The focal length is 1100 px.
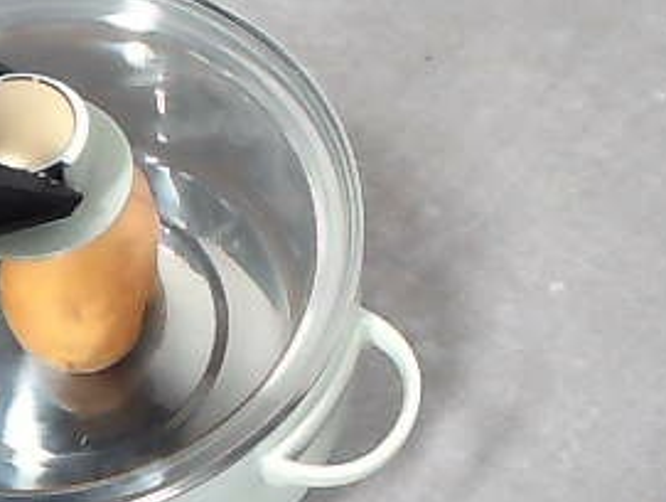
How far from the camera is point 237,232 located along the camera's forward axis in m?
0.515

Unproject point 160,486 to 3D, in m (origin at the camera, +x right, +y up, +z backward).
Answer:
(-0.057, -0.078, -0.362)

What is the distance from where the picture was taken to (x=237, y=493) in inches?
15.43

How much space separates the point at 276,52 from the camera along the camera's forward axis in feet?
1.491

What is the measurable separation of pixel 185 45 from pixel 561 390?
0.239 m

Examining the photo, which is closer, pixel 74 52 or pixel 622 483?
pixel 74 52

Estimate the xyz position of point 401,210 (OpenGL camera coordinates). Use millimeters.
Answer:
(36, 21, -580)

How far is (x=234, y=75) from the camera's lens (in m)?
0.464

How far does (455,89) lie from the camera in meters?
0.621

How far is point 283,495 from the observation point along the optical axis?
438 millimetres

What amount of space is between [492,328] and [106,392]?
0.629 feet

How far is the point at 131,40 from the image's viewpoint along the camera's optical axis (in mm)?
476

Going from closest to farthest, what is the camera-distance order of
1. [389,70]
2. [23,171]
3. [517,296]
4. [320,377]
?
1. [23,171]
2. [320,377]
3. [517,296]
4. [389,70]

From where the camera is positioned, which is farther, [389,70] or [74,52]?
[389,70]

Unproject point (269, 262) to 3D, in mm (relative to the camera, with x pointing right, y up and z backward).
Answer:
(-29, -5, -502)

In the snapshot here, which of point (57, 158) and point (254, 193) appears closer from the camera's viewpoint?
point (57, 158)

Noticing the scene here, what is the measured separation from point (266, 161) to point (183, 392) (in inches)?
4.37

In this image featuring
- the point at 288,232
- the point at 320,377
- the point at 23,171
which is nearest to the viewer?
the point at 23,171

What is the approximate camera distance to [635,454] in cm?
52.1

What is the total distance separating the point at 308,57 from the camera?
24.61 inches

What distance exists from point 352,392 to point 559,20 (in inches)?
10.30

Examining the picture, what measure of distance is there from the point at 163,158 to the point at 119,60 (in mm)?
48

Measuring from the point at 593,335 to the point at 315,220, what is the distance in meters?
0.187
